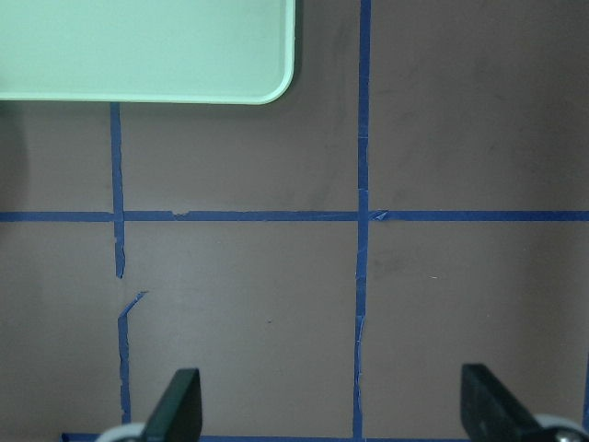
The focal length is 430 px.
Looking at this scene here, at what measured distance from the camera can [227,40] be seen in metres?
0.402

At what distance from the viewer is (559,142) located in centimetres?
40.9

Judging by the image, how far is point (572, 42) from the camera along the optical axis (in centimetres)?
39.8

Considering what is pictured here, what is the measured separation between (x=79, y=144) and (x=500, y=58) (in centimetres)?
41.3

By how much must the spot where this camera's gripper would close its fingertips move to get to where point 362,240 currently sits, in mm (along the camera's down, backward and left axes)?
(-40, -264, -54)

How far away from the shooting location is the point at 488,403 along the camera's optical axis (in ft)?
0.407

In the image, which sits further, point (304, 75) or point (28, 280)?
point (28, 280)

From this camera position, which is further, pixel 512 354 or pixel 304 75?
pixel 512 354

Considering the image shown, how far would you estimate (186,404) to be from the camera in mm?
127

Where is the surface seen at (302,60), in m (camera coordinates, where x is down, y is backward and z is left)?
(-0.154, -0.406, -0.006)

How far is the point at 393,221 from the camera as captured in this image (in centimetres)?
42.2

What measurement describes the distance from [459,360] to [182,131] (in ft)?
1.185

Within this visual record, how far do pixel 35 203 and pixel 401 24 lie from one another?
398 millimetres

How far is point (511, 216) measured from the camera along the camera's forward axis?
41.9 centimetres

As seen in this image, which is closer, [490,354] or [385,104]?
[385,104]

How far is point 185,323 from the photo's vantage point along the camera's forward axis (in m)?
0.438

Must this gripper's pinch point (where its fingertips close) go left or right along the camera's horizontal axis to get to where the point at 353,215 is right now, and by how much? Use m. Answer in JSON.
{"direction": "right", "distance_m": 0.045}

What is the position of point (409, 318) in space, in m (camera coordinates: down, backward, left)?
(0.097, -0.433, -0.116)

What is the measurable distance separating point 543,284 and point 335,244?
0.695 feet

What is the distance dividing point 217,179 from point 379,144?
0.161m

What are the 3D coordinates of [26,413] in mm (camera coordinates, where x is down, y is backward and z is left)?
(204, -452, 287)

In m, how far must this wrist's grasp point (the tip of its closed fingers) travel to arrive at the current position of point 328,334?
0.282

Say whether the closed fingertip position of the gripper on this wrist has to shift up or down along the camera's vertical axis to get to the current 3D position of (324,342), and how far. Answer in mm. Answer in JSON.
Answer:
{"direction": "down", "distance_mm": 64}

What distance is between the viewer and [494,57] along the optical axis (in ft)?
1.317

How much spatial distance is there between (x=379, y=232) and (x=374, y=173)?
58mm
